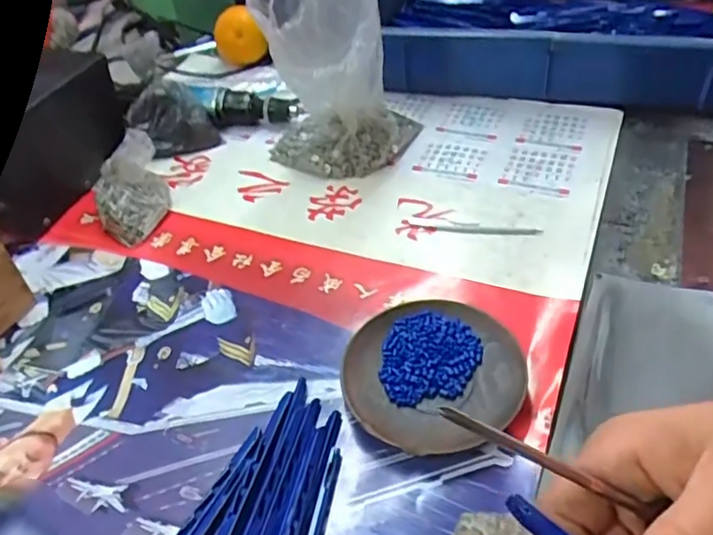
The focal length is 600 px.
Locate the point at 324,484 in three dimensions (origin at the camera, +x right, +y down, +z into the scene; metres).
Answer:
(-0.019, 0.125, 0.349)

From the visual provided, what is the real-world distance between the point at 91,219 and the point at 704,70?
583mm

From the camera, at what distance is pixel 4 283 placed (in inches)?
17.89

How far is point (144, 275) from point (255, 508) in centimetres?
24.0

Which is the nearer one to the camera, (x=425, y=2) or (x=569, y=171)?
(x=569, y=171)

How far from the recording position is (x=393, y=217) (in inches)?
20.63

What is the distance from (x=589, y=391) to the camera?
37.0cm

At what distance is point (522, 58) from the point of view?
0.608 m

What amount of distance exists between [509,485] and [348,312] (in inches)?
6.66

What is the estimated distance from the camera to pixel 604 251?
0.467m

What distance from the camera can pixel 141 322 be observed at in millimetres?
462

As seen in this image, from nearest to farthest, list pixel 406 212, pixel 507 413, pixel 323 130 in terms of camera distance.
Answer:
pixel 507 413, pixel 406 212, pixel 323 130

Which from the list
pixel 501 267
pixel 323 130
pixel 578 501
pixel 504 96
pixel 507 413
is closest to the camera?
pixel 578 501

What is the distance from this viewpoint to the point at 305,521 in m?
0.333

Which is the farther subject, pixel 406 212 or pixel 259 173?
pixel 259 173

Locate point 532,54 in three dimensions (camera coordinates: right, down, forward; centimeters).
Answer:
(17.7, -21.3, 60.3)

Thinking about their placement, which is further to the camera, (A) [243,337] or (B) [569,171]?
(B) [569,171]

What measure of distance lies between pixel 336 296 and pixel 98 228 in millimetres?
241

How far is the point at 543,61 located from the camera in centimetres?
60.7

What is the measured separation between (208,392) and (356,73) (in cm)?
30.0

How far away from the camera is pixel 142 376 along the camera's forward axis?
422 mm

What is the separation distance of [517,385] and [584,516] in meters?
0.153

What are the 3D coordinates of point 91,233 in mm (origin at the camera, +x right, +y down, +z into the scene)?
(-240, -31, 545)
